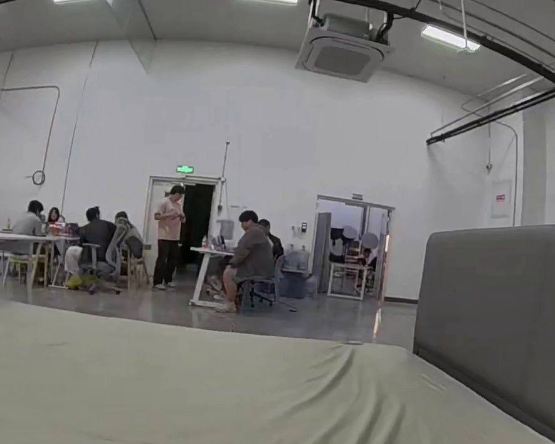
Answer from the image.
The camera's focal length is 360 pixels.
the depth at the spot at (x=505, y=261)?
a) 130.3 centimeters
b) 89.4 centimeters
b
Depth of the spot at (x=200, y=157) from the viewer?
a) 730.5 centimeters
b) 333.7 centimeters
a
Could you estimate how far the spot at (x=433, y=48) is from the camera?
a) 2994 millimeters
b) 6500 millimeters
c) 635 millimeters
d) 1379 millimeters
b
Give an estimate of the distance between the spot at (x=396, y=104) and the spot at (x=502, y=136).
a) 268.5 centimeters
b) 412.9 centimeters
a
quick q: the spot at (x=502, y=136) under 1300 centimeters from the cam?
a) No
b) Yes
b
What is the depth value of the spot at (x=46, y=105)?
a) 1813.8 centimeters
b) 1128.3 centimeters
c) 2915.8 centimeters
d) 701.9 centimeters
d
